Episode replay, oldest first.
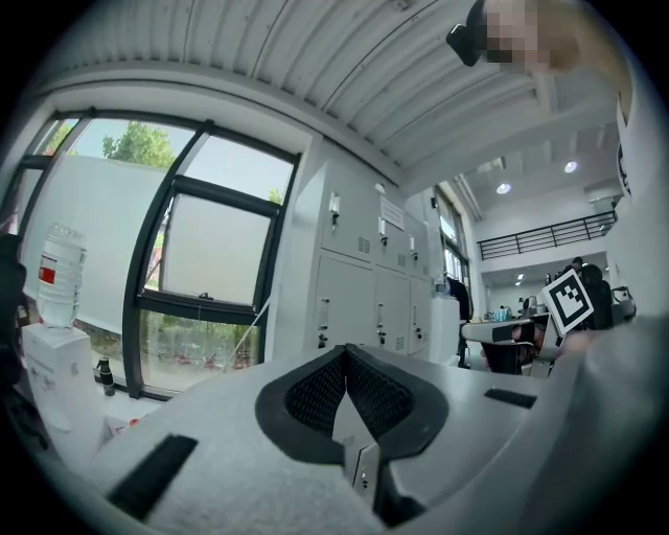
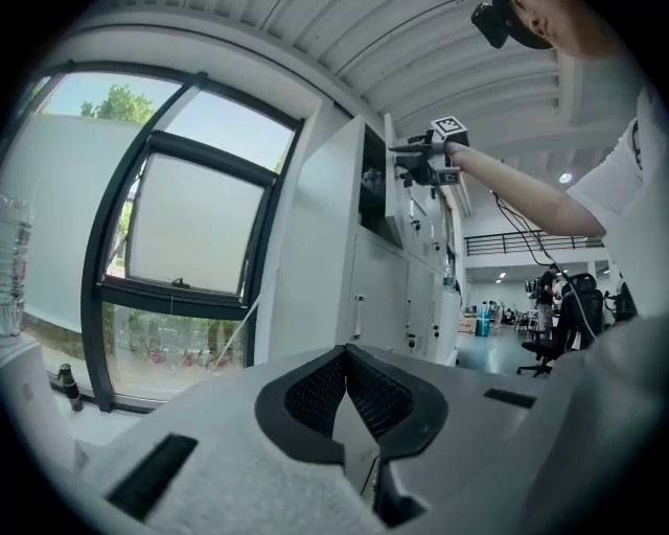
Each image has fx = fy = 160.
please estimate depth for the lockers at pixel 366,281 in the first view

0.67 metres

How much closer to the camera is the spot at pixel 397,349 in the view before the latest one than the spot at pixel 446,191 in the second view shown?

3.61 metres

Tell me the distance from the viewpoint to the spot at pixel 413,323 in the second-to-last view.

0.82 metres

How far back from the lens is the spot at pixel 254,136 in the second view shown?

0.89 metres

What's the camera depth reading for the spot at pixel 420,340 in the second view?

0.65 metres

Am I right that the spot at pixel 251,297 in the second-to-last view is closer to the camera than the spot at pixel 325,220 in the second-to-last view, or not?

nope

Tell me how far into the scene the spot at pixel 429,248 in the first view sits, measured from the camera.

1.19 metres

